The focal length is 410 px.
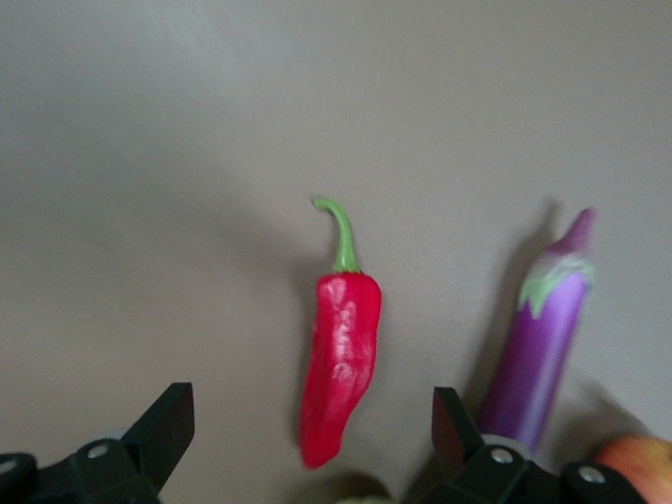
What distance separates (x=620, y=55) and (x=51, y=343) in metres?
0.403

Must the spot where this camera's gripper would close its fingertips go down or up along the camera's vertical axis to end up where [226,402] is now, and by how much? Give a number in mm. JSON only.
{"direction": "down", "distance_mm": 35}

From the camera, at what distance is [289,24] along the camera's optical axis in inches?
9.53

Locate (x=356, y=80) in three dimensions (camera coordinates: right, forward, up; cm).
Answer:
(1.0, 24.7, 10.7)

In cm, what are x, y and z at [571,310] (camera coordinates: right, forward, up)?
(13.6, 23.7, -3.2)

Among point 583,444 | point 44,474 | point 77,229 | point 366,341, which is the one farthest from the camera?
point 583,444

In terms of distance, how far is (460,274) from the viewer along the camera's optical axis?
26.5cm

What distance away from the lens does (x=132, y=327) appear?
0.863 feet

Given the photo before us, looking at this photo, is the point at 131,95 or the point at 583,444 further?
the point at 583,444

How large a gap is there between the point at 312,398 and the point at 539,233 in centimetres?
17.8

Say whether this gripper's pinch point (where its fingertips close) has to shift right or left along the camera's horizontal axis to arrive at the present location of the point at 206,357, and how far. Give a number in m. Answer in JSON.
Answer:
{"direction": "left", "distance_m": 0.077}

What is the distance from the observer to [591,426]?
28.1 cm

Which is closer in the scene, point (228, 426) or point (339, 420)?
point (339, 420)

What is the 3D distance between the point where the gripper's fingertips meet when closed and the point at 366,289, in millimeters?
84

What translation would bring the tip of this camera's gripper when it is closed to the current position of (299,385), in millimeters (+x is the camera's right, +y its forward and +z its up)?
(-16, 106, -24)

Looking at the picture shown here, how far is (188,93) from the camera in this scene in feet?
0.807

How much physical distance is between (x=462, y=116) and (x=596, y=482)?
0.693 ft

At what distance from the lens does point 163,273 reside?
0.259 metres

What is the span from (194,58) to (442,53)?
150 millimetres

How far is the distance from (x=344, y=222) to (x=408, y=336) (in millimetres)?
87

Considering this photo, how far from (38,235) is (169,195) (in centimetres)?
8.8

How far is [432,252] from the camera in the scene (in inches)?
10.33

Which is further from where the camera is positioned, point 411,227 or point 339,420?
point 411,227

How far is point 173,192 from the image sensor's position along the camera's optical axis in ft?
0.831

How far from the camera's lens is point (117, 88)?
0.245 m

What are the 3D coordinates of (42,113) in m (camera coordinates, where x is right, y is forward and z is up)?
(-0.181, 0.246, 0.087)

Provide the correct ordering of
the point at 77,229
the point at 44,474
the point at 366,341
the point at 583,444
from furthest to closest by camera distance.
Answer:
1. the point at 583,444
2. the point at 77,229
3. the point at 366,341
4. the point at 44,474
